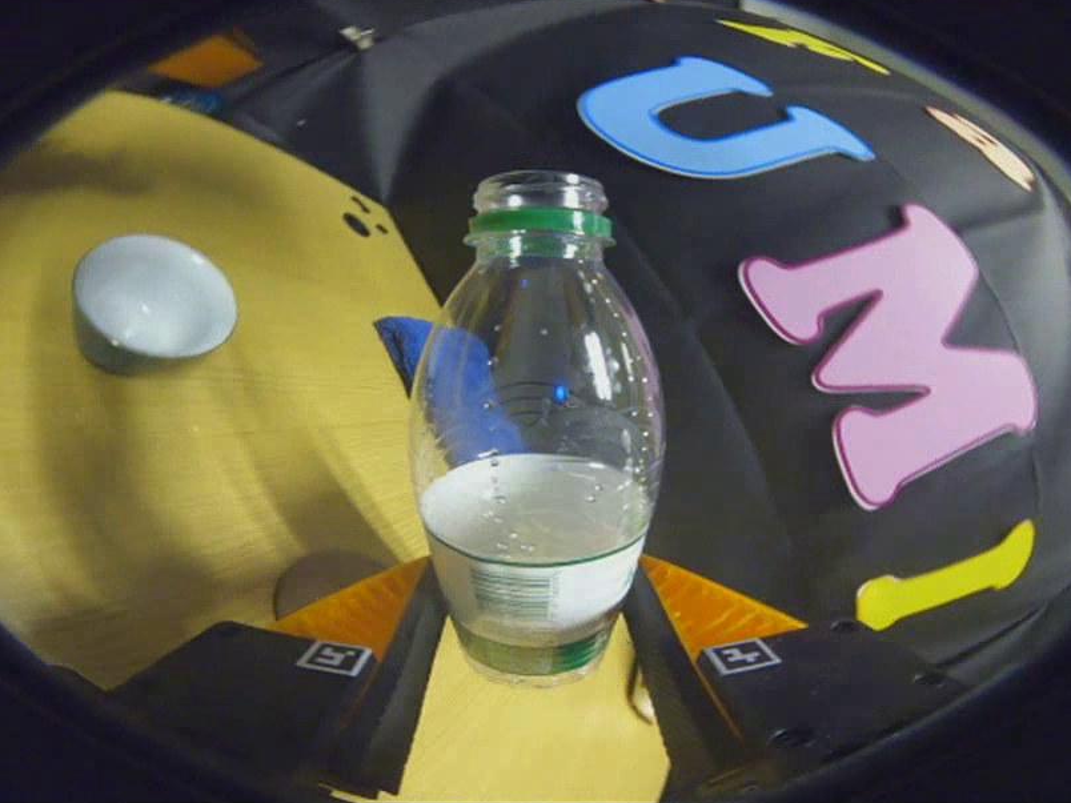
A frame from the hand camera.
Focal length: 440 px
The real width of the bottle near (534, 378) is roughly 59 mm.
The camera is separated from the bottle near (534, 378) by 88 mm.
